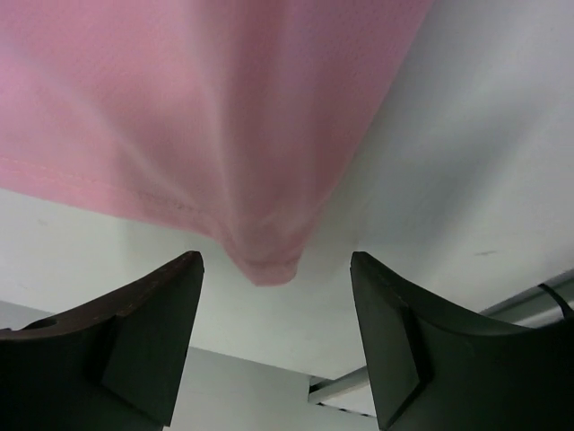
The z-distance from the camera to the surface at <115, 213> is 15.7 cm.
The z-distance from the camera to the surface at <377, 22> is 7.8 cm.
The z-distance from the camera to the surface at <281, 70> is 8.9 cm.
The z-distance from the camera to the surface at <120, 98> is 10.6 cm.
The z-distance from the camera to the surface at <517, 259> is 14.3 cm.
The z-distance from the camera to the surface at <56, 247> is 19.4 cm.
